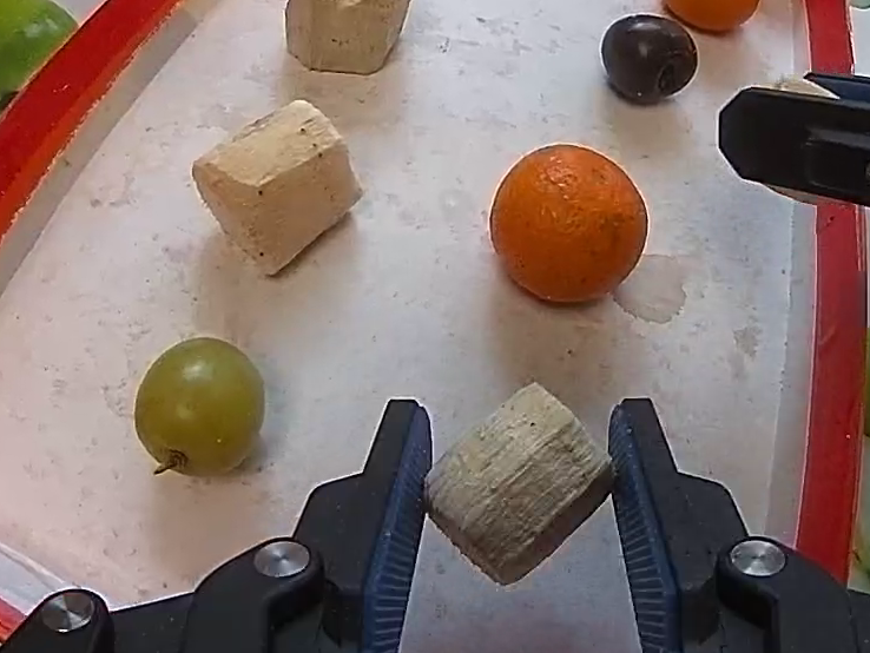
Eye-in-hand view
If a tool sweeps the dark plum leftward in the camera image, does the dark plum get closer to the green grape at x=197, y=404?

yes

Pushing the green grape at x=197, y=404 in a straight line until it touches the dark plum: which way does the green grape at x=197, y=404 travel in the camera's view, right or left?

right

If this image loads line by line from the bottom up, which of the green grape at x=197, y=404 or the dark plum appears on screen first?

the green grape

